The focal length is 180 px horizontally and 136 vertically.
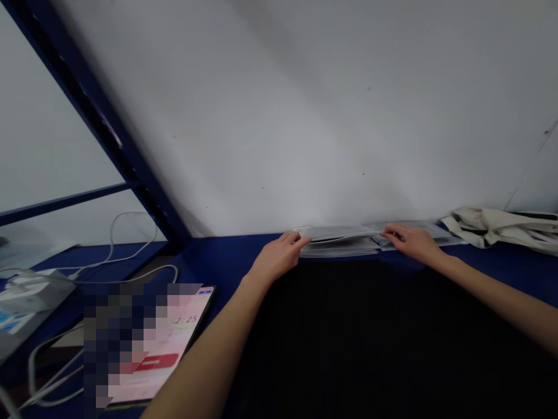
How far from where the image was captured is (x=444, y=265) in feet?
0.847

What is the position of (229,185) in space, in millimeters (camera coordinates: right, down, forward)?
(-118, -78, 460)

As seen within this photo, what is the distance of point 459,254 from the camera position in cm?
35.4

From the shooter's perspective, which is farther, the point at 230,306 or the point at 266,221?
the point at 266,221

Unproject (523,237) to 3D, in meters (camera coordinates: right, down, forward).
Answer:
(0.493, 0.077, 0.295)

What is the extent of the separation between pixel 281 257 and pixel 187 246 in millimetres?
361

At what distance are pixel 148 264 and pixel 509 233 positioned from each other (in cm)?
82.6

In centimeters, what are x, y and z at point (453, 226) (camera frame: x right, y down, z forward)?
(45.5, 6.0, 40.8)

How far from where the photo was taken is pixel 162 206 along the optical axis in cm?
50.0

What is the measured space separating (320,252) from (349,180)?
236mm

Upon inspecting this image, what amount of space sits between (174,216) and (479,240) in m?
0.732

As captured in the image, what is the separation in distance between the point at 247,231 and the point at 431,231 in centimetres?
49.2

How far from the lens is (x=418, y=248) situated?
0.285 m

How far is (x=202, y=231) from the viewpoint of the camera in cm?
55.7

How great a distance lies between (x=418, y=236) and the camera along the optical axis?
0.287m

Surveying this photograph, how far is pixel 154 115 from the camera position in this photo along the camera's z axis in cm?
38.1

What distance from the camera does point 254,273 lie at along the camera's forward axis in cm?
29.9

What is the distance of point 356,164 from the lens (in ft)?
1.287

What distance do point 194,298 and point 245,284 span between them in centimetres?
11.0
